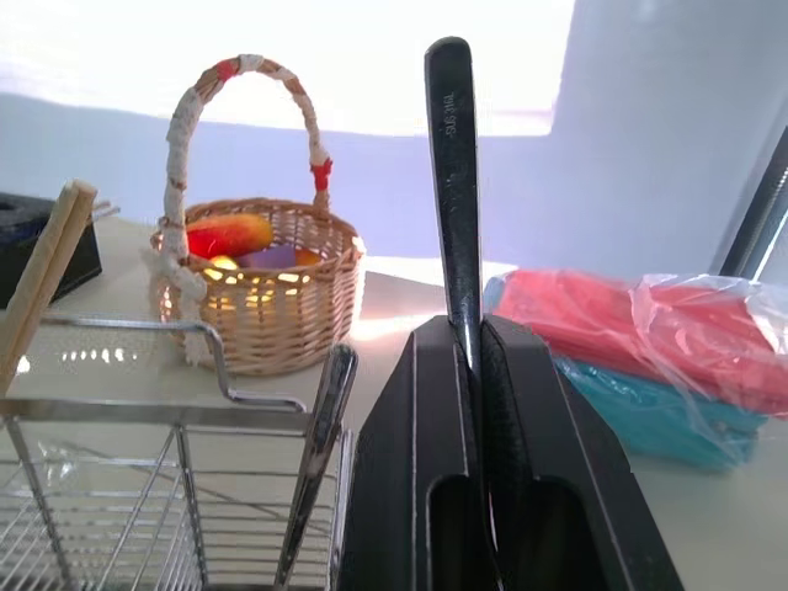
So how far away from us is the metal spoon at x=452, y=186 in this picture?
9.3 cm
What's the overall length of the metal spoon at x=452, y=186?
6.1 cm
